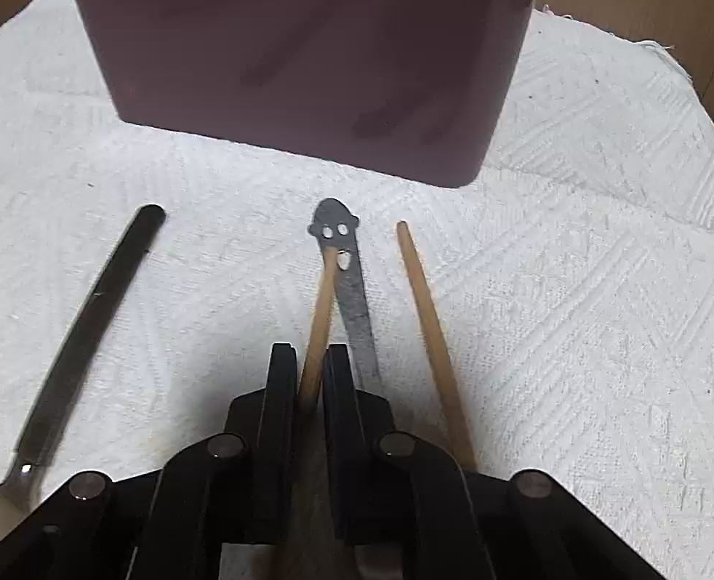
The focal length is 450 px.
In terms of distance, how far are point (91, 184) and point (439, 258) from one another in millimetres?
148

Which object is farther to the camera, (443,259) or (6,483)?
(443,259)

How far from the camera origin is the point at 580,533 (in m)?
0.062

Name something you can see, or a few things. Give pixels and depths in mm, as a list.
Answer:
- wooden chopstick (321, 323): 141 mm
- maroon utensil holder (310, 18): 123 mm

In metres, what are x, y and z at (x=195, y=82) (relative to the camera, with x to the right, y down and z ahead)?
(-0.064, -0.083, 0.157)

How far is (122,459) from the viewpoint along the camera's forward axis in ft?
0.369

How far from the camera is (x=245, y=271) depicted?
5.88 inches

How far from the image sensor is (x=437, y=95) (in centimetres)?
13.8

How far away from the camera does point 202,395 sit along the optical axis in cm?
12.6

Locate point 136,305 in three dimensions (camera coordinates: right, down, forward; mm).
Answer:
(-74, 7, 139)

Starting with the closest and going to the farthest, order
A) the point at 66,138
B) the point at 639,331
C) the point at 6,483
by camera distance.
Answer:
the point at 6,483, the point at 639,331, the point at 66,138

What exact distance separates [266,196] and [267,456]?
4.30 inches

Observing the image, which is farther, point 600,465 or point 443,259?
point 443,259

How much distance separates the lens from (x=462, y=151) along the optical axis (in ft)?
0.518

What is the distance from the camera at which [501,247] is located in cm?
16.0

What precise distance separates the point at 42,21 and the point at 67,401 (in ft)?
1.148

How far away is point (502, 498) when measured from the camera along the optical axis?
0.076 m

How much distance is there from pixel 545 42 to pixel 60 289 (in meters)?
0.310
